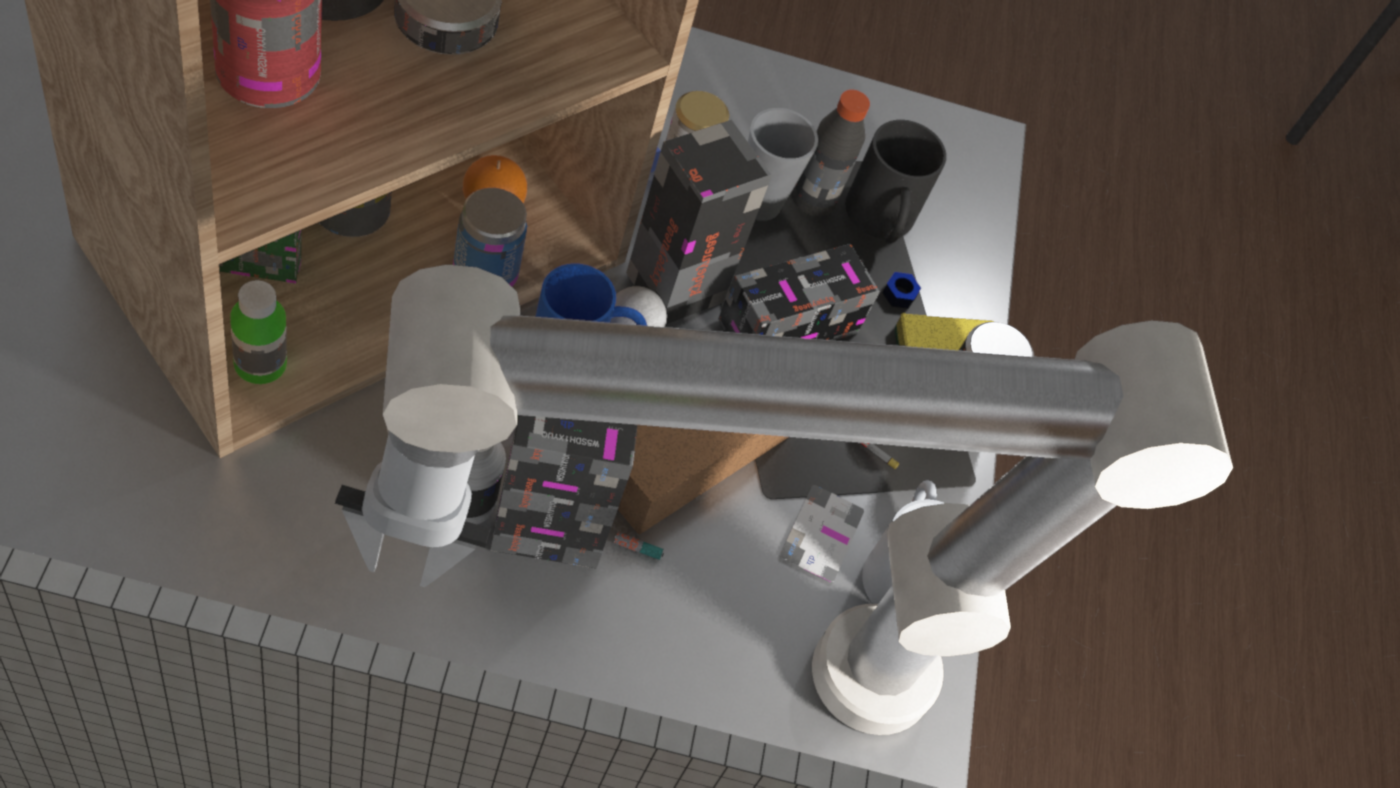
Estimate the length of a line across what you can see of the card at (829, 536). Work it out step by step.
Physical span ~ 5.3 cm
Endpoints: (796, 521), (849, 545)
Span in the image = sqrt((849 - 796)**2 + (545 - 521)**2) = 58 px
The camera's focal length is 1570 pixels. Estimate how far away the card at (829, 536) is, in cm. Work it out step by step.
Depth = focal length * physical span / span in the image = 1570 * 5.3 / 58 = 143.5 cm
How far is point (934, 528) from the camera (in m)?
1.19
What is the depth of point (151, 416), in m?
1.36
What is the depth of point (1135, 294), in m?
2.69
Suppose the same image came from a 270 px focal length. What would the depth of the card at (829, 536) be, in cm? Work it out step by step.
Depth = focal length * physical span / span in the image = 270 * 5.3 / 58 = 24.7 cm
